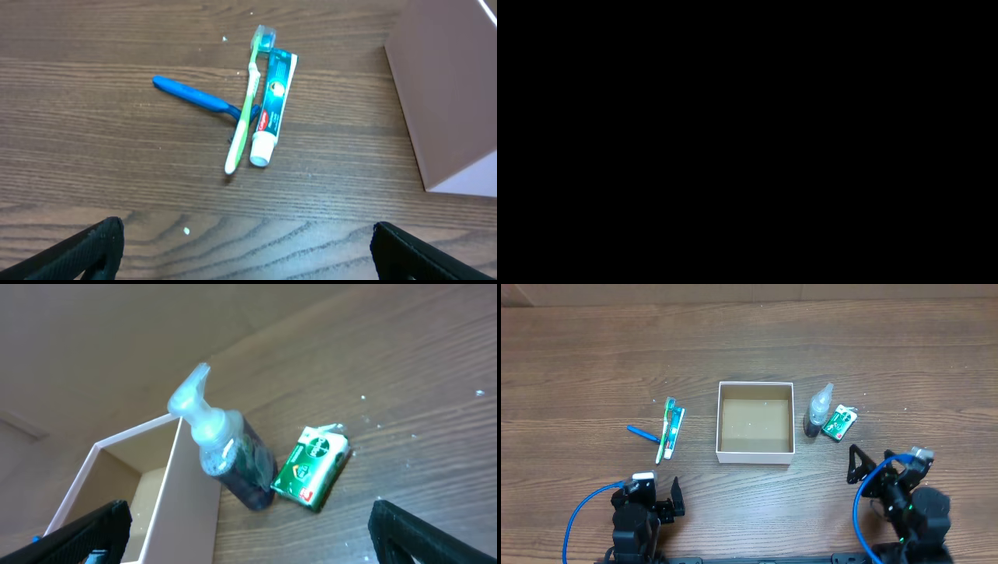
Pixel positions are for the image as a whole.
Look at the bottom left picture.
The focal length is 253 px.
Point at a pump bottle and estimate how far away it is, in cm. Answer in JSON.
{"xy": [232, 459], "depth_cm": 24.3}
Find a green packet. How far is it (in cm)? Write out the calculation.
Location: (315, 471)
Endpoints: (293, 450), (338, 475)
Apparent size = √((338 − 293)² + (475 − 450)²) = 51 px
Real size ≈ 5.6 cm
Depth = focal length × real size / apparent size = 253 × 5.6 / 51 = 27.8 cm
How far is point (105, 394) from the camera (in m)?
0.757
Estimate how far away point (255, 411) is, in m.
0.418
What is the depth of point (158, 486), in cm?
42.0
